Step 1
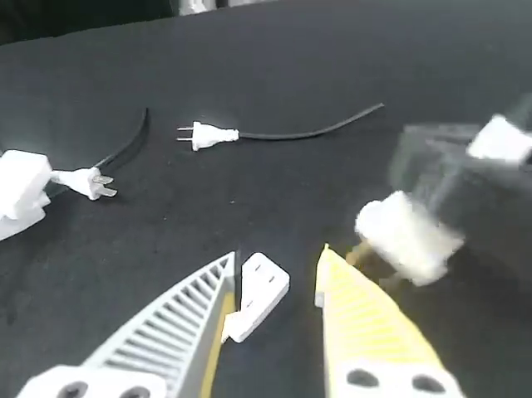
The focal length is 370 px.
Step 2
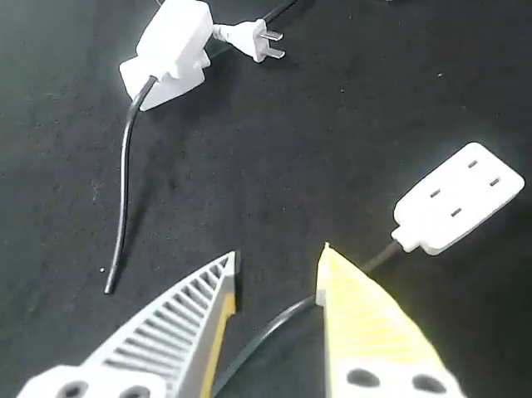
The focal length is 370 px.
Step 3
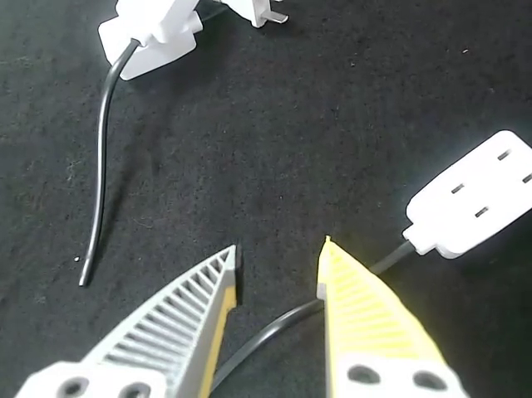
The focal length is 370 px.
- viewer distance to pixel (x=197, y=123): 182 mm
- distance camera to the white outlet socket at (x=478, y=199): 129 mm
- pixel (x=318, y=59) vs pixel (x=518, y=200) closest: pixel (x=518, y=200)
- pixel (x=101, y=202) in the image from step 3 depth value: 178 mm
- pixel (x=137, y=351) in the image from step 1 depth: 84 mm
